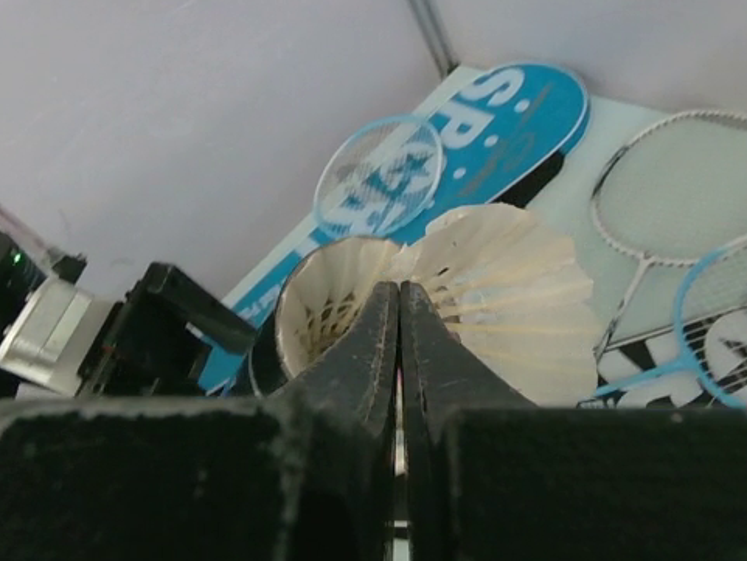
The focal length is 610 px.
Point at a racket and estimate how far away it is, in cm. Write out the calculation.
Location: (378, 182)
Edge pixels: (327, 232), (433, 126)
Apparent size = √((433 − 327)² + (232 − 126)²) = 150 px
Actual size ≈ 22.4 cm
Distance = focal length × actual size / apparent size = 610 × 22.4 / 150 = 91.1 cm
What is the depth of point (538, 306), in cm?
16.0
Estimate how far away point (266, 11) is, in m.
0.833
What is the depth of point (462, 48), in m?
1.019
